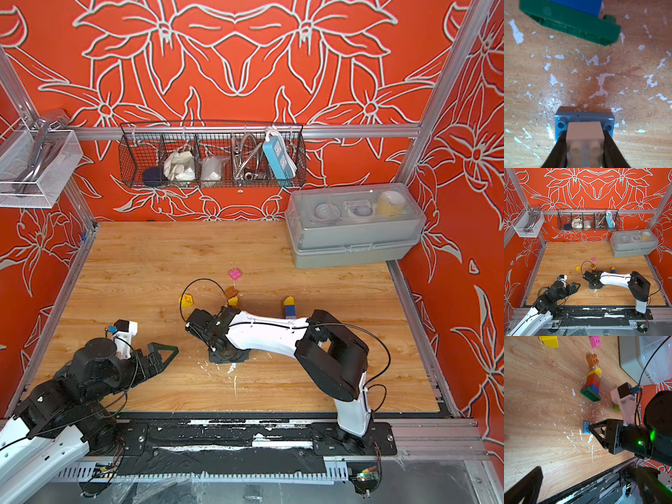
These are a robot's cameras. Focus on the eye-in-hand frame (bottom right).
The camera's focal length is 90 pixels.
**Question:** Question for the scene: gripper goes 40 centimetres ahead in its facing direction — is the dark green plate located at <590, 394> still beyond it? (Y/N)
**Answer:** N

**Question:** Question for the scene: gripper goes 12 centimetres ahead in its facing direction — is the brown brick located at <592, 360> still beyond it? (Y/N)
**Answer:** Y

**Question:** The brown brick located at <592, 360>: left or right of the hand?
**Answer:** right

